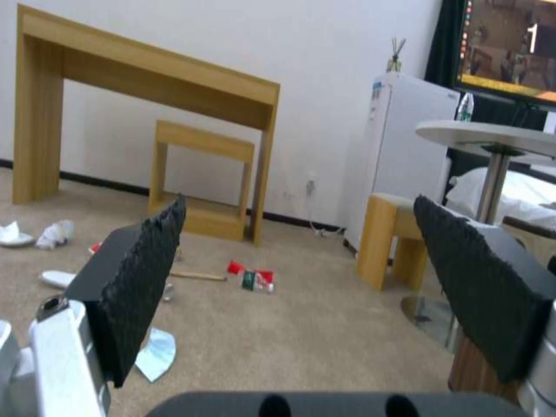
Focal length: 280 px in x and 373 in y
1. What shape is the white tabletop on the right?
Round and flat
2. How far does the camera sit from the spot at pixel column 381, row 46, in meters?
approximately 2.33 m
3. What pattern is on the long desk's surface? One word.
Woodgrain
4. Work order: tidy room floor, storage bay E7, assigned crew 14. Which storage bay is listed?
The storage bay listed is E7.
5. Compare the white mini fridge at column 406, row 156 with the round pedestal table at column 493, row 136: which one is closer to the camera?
the round pedestal table
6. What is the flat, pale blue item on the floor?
It looks like a disposable face mask.
